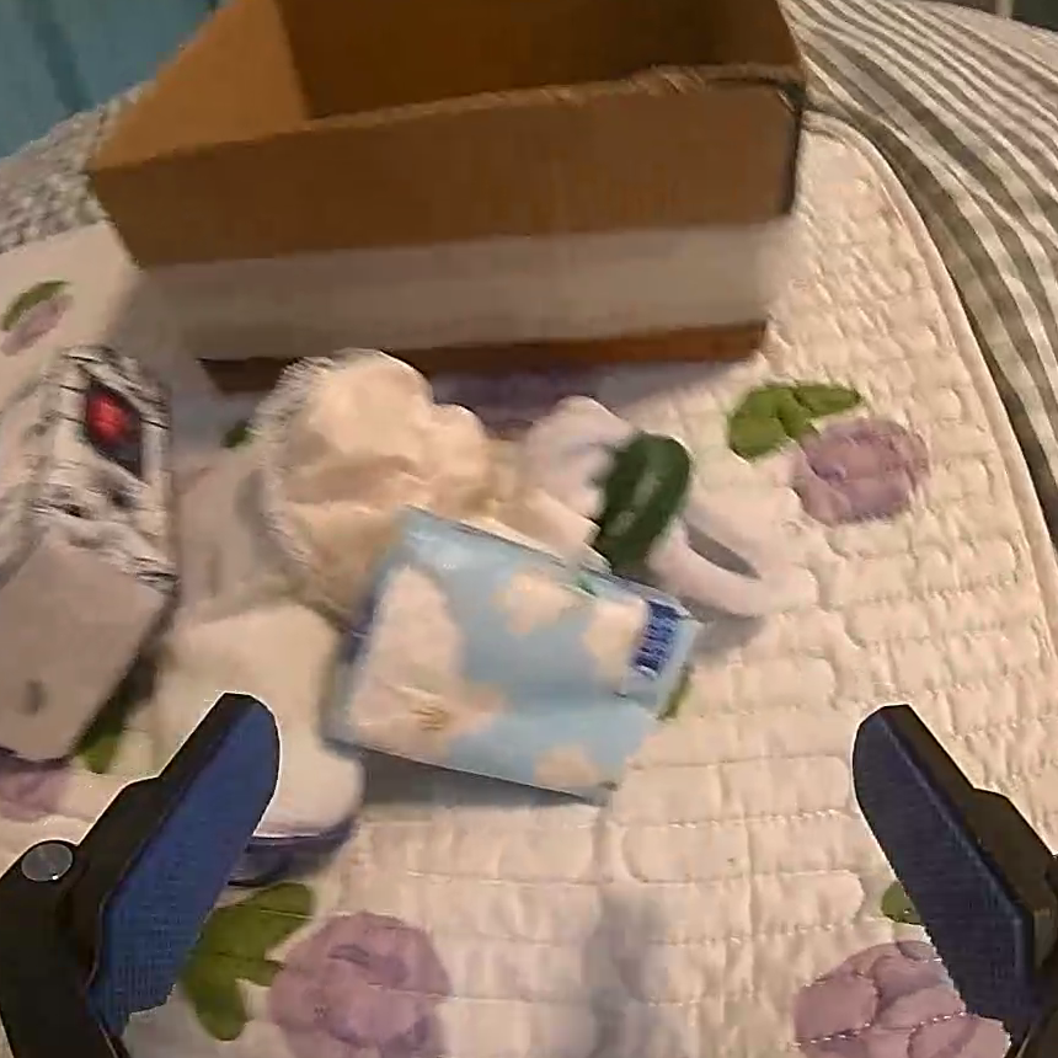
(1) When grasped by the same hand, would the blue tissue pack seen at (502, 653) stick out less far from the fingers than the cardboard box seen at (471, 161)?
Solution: Yes
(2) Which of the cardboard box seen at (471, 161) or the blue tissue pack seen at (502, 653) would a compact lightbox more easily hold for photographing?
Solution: The blue tissue pack
